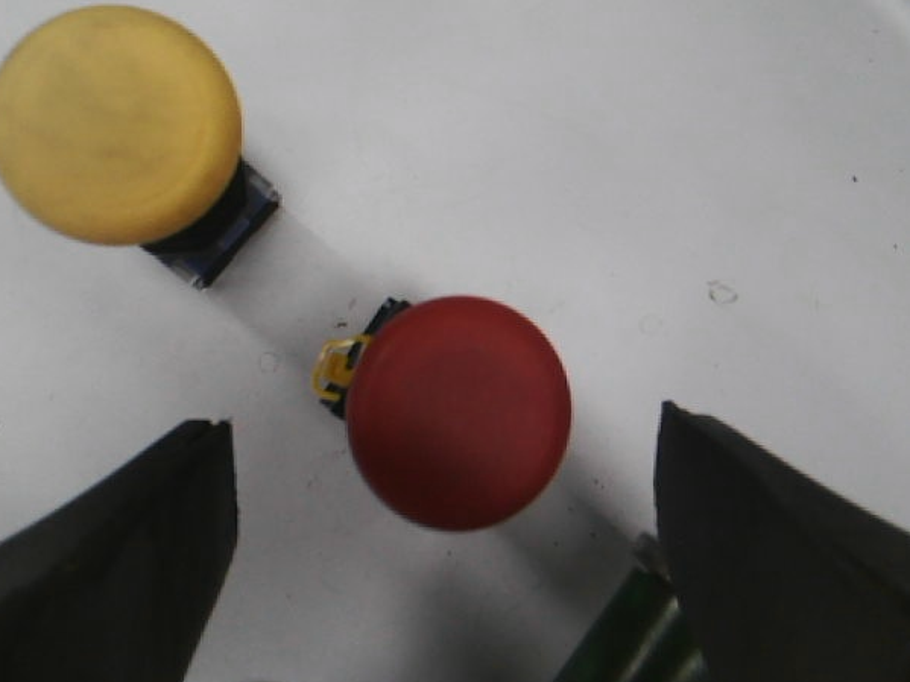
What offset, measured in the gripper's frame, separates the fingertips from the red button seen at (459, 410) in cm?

0.3 centimetres right, 1.1 centimetres up, 1.1 centimetres forward

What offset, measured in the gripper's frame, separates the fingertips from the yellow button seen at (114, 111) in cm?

5.0 centimetres left, 5.8 centimetres up, 2.2 centimetres forward

